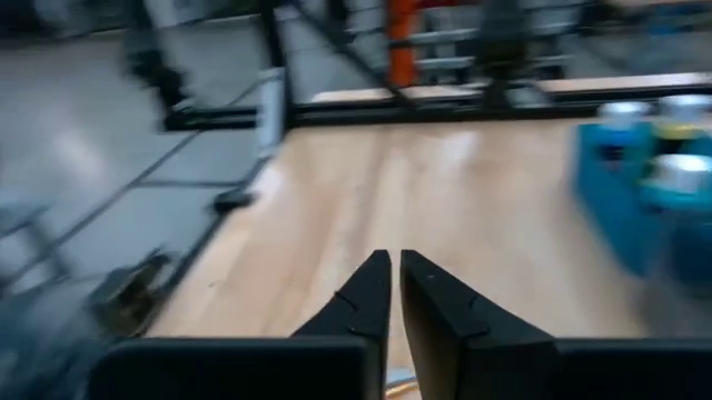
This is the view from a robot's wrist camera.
Prompt: Is point 147,169 nearer than 4 ft to the camera or not? Return a boolean.
Response: False

Prompt: Has point 540,275 got more than 0.5 ft of space between it and the camera? Return a boolean.
Response: True

Prompt: Relative to the camera, is point 564,55 nearer than point 261,37? Return a boolean.
Response: False

Prompt: Tell me the distance from the viewpoint to point 246,262. Give it in feet. Leave out the unit.
Response: 1.3

Prompt: closer to camera: point 401,49 or point 28,156?
Response: point 401,49

